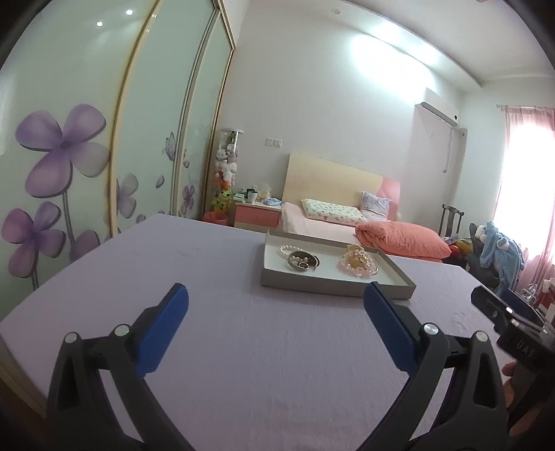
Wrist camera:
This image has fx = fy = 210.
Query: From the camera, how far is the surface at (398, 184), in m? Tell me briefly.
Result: Seen from the camera, the surface at (398, 184) lies at a depth of 2.404 meters.
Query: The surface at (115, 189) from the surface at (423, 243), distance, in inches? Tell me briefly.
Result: Going straight from the surface at (115, 189) to the surface at (423, 243) covers 74.2 inches.
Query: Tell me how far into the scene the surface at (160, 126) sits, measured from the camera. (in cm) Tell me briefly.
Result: The range from the camera to the surface at (160, 126) is 106.3 centimeters.
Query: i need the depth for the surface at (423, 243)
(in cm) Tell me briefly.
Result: The surface at (423, 243) sits 128.9 centimeters from the camera.
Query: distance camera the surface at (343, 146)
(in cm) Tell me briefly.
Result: In this image, the depth of the surface at (343, 146) is roughly 230.3 centimeters.
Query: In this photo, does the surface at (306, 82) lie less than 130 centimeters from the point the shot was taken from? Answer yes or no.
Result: no
